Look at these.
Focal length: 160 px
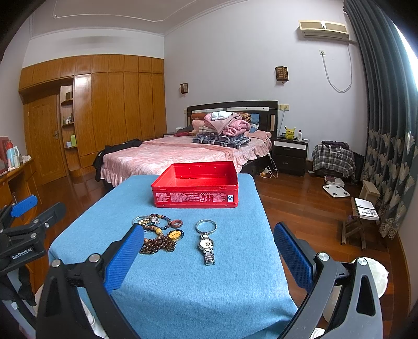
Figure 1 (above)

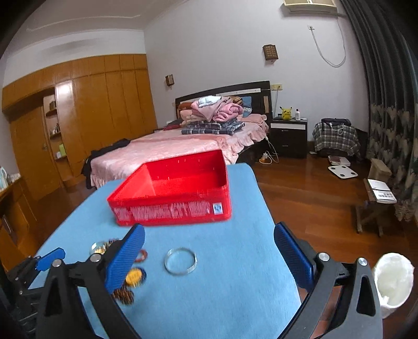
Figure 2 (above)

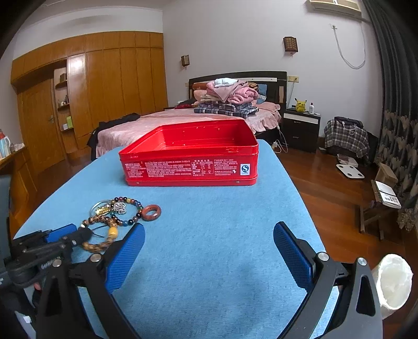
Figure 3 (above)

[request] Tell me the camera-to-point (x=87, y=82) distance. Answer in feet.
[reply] Around 6.3 feet.
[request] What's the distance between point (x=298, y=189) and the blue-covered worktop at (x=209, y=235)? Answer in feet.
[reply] About 3.7 feet, straight-line.
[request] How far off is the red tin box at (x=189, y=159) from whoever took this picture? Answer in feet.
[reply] 0.8 feet from the camera.
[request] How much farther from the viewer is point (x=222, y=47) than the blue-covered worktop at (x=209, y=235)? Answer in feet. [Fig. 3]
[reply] Point (x=222, y=47) is farther by 6.3 feet.
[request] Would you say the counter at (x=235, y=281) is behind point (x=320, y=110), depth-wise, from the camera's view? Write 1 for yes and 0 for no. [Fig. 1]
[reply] 0
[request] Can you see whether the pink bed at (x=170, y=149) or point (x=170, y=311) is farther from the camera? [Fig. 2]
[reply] It would be the pink bed at (x=170, y=149).
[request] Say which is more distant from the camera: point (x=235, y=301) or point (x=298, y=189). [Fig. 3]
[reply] My answer is point (x=298, y=189).
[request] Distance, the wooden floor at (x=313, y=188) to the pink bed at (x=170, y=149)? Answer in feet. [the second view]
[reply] 4.0 feet
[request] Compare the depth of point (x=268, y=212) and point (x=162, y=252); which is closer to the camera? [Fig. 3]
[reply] Point (x=162, y=252), by the look of it.
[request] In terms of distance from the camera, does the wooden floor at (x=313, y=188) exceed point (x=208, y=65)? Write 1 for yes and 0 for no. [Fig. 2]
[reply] 0
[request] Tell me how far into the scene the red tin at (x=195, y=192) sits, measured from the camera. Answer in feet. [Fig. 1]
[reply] It's about 1.4 feet away.
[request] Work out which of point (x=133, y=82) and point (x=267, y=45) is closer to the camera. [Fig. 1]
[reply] Point (x=267, y=45) is closer to the camera.
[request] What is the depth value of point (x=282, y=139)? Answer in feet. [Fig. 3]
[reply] That's 6.0 feet.
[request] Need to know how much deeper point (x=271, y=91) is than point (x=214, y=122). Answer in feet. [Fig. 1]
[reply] It's 1.8 feet farther away.
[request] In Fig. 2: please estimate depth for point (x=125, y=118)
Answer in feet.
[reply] That's 9.8 feet.
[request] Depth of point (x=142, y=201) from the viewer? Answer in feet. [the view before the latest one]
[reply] Maybe 0.9 feet.
